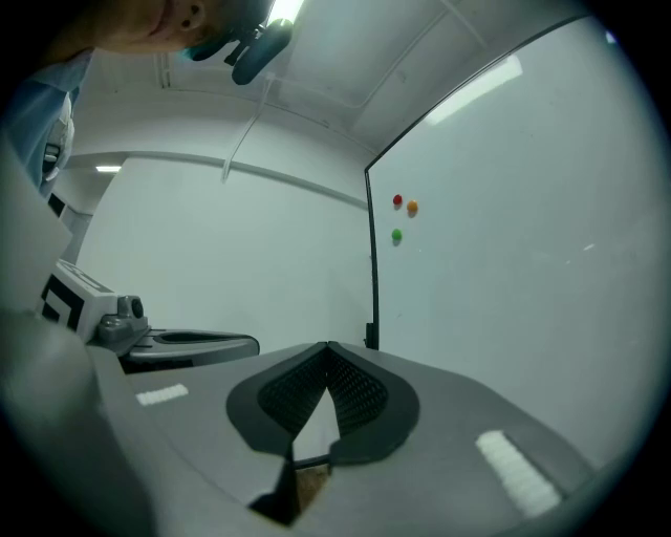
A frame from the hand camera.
how about the point at <312, 120>, is it farther than 300 cm from the camera
Nope.
how about the point at <438, 331>, is it farther than 10 cm from the camera
Yep.
how about the point at <194, 320>, is it farther than 40 cm from the camera
Yep.
how about the point at <333, 283>, is it farther than 50 cm from the camera
Yep.
how about the point at <340, 218>, is it farther than 200 cm from the camera
Nope.
how about the point at <471, 257>, is it farther than 10 cm from the camera
Yep.
How far from the point at <471, 257> is the point at <194, 320>? A rough figure will do.
112 cm.
What's the range from the camera to the point at <479, 270>? A rough figure will do.
21 cm.
